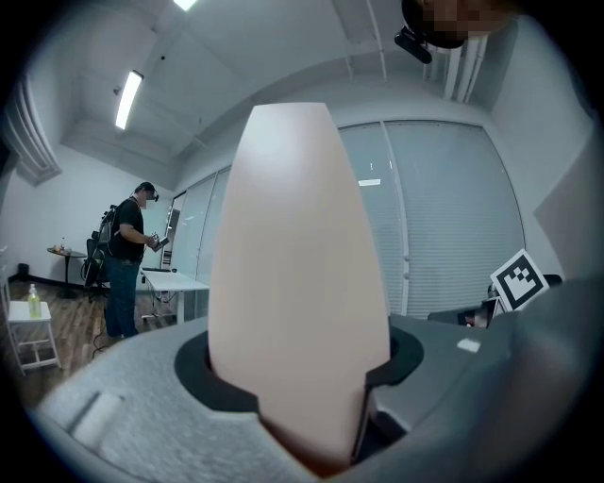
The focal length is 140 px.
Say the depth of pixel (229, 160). 5.9 feet
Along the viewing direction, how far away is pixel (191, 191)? 7.5 feet
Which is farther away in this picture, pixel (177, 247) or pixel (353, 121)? pixel (177, 247)
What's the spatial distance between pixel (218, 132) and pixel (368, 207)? 10.8 feet
